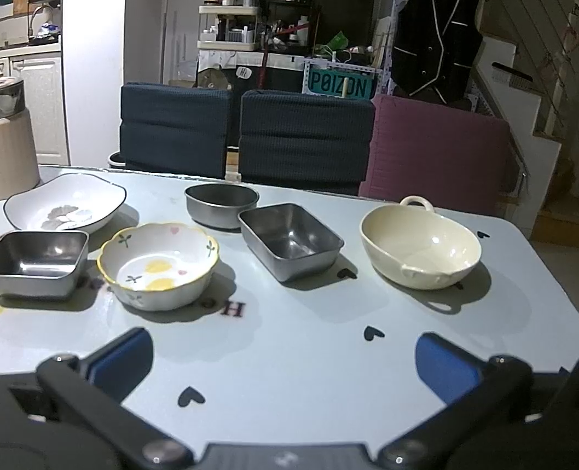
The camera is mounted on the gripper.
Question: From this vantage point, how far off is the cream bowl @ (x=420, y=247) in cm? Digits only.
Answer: 57.9

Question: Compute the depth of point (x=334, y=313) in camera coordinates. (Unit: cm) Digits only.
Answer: 44.2

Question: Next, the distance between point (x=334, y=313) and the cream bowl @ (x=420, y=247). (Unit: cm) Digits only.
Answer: 20.9

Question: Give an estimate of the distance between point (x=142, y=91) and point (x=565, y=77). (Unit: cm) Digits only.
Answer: 212.6

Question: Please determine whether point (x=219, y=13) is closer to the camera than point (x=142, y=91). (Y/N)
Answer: N

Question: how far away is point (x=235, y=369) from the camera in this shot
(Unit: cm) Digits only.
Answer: 35.9

